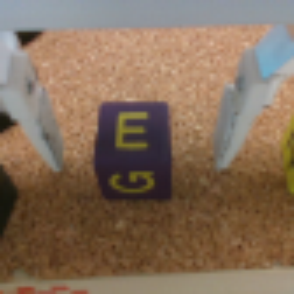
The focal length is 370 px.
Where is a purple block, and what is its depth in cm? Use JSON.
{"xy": [134, 152], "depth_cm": 16.2}
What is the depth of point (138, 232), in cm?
17.4
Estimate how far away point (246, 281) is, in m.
0.164
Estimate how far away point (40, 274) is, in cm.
16.7
